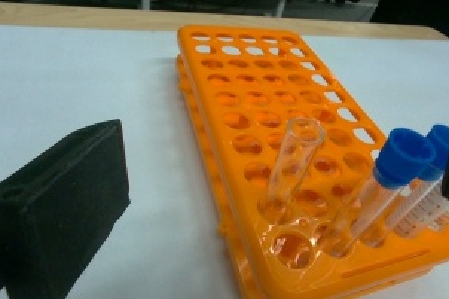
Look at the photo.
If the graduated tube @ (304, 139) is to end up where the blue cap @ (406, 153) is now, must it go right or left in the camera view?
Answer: right
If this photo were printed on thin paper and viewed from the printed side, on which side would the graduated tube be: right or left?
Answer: right
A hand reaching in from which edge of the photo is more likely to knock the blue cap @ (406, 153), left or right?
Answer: right
